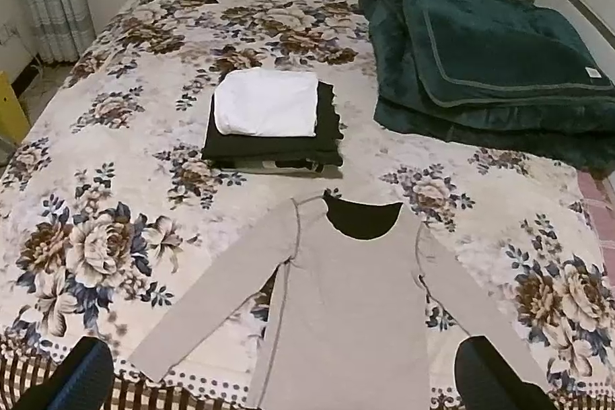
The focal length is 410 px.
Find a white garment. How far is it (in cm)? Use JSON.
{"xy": [259, 102], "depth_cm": 89.6}
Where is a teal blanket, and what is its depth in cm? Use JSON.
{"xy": [472, 66], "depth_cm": 91.8}
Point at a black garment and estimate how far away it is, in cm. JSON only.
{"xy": [225, 151], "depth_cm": 91.5}
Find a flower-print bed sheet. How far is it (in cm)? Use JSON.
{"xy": [105, 215], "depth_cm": 91.1}
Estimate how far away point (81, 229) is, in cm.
88.5
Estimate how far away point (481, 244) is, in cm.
89.3
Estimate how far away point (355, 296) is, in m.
0.813
